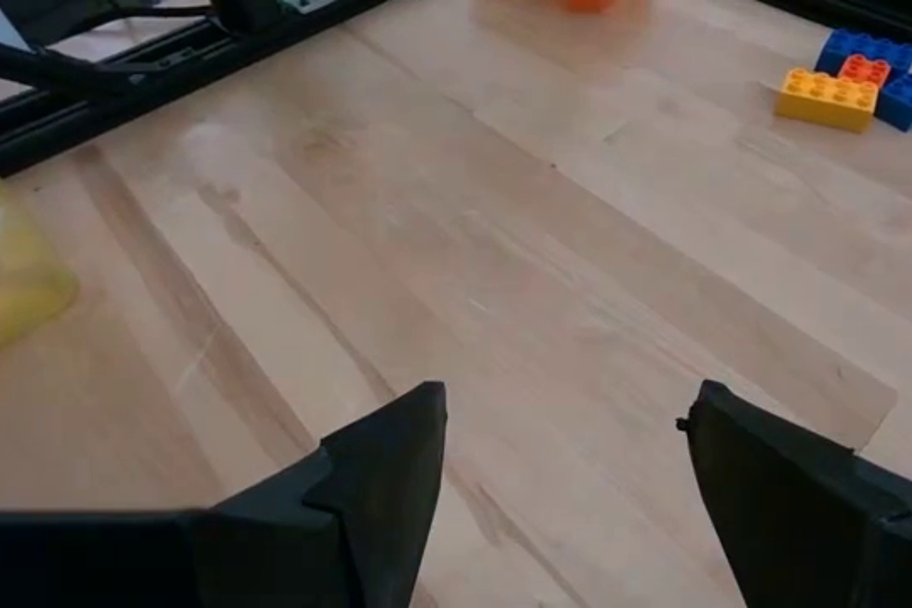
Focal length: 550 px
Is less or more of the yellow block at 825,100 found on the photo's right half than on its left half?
more
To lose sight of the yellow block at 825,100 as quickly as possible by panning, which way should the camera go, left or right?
left
